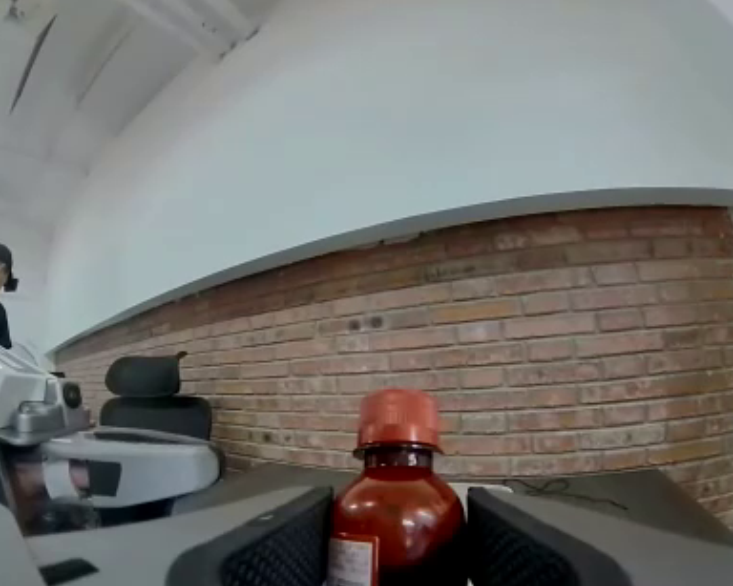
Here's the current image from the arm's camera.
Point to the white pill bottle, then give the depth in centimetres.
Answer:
not in the image
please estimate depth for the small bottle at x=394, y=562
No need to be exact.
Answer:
about 6 cm
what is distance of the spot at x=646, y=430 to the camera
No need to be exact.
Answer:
about 46 cm
